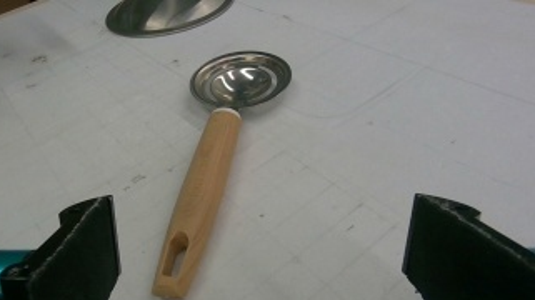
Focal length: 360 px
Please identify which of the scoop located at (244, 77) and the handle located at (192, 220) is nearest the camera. handle
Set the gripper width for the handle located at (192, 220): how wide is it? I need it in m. 0.020
